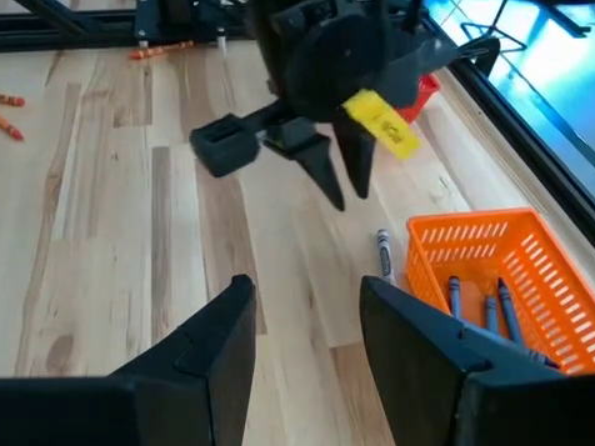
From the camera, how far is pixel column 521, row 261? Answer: ~34.9 cm
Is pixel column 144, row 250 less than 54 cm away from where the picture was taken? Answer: yes
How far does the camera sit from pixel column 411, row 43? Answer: ~23.4 cm
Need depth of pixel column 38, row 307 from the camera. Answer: ~30.7 cm
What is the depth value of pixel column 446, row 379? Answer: ~6.5 cm
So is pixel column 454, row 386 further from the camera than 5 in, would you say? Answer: no
